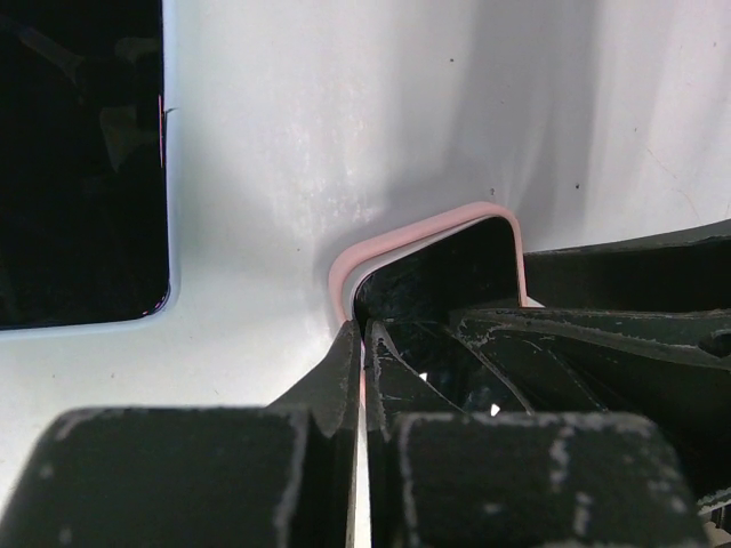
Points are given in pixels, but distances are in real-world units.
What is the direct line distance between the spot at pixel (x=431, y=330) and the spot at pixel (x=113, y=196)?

Best guess: 11.2 centimeters.

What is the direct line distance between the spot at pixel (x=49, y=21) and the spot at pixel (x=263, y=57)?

Best guess: 5.0 centimeters.

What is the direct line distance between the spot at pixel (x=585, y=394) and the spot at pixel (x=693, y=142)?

Best guess: 15.5 centimeters.

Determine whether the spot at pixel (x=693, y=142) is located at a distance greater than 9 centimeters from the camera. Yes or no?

Yes

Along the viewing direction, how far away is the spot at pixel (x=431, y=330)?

Its depth is about 16.8 centimeters.

